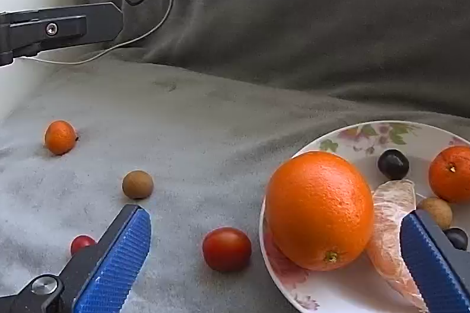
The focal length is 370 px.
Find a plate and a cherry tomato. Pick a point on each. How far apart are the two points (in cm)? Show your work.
Plate: pixel (351, 300), depth ≈ 19.2 cm
Cherry tomato: pixel (225, 249), depth ≈ 22.4 cm
Difference in the image plane ≈ 7.9 cm
Depth difference = 22.4 − 19.2 = 3.2 cm
Distance = √(difference in the image plane² + depth difference²) = √(7.9² + 3.2²) = 8.5 cm
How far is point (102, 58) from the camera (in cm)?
50.0
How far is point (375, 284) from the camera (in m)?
0.201
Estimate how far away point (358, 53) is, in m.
0.357
